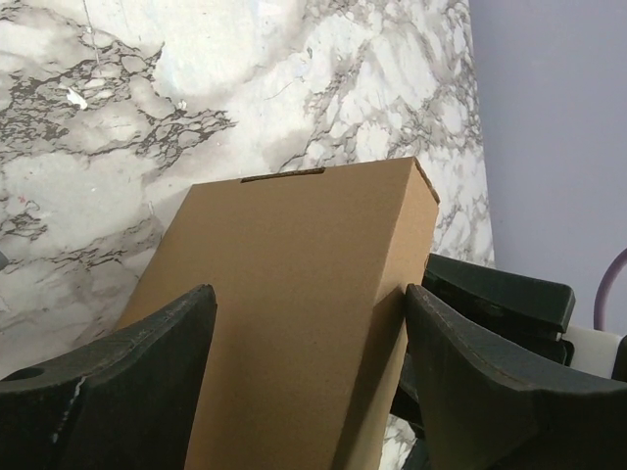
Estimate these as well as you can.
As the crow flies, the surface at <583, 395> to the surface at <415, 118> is 0.47 metres.
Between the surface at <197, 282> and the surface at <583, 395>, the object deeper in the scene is the surface at <197, 282>.
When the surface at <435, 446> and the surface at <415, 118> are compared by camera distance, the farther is the surface at <415, 118>.
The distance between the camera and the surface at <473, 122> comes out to 0.66 metres.
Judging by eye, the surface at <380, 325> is 0.13 metres from the camera.
